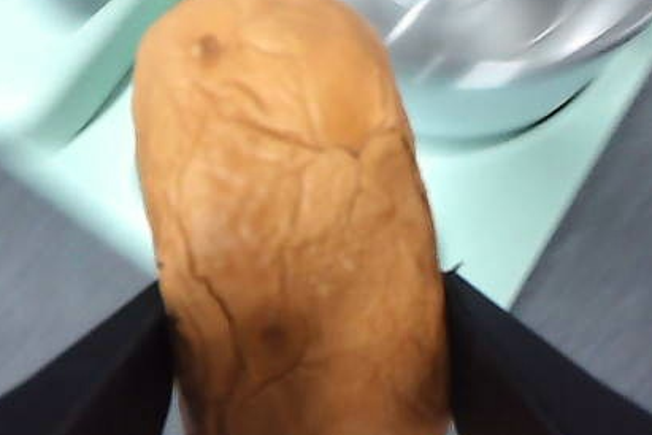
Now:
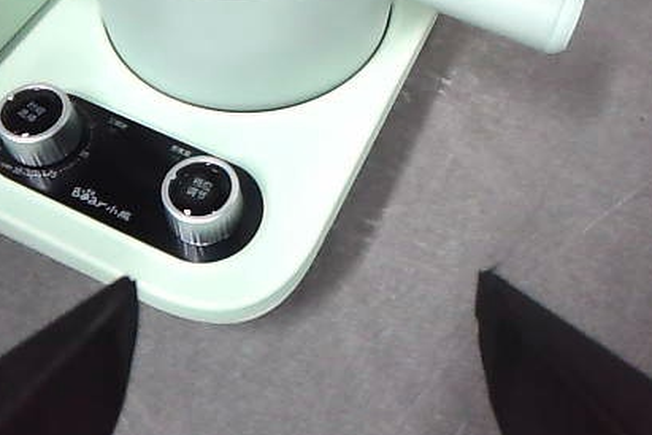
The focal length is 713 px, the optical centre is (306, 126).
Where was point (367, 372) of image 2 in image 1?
hidden
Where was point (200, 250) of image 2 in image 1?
hidden
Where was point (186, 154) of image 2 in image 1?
hidden
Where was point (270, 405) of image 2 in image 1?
out of view
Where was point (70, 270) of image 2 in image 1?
hidden
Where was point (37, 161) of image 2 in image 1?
hidden
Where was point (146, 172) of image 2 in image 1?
hidden
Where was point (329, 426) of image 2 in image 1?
out of view
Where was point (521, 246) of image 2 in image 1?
out of view
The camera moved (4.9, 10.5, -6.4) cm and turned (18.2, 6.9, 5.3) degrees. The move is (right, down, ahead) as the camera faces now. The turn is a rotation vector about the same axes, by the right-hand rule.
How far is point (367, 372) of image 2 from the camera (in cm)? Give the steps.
Same point in image 1: hidden, so can't triangulate
Depth by eye ≈ 33.3 cm
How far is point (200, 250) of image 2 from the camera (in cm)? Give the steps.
Same point in image 1: hidden, so can't triangulate
Depth by eye ≈ 30.0 cm
